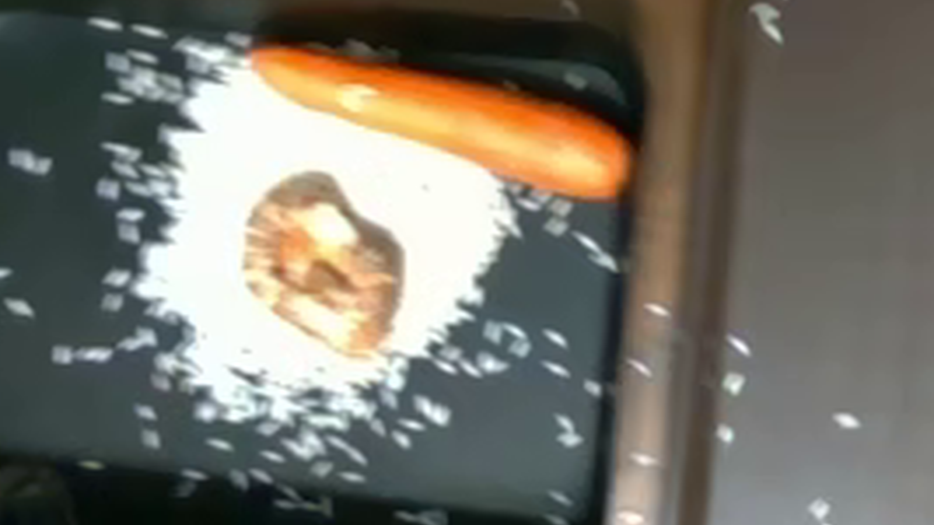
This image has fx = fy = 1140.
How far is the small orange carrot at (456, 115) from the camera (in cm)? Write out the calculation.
Real size ≈ 13.9 cm
Opposite edges: (259, 49), (630, 173)
Size in pixels = √((630 - 259)² + (173 - 49)²) = 391 px
Distance from the camera = focal length × real size / size in pixels = 1140 × 13.9 / 391 = 40.5 cm
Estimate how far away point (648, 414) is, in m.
0.391
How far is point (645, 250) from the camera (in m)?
0.397
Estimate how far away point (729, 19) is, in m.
0.405
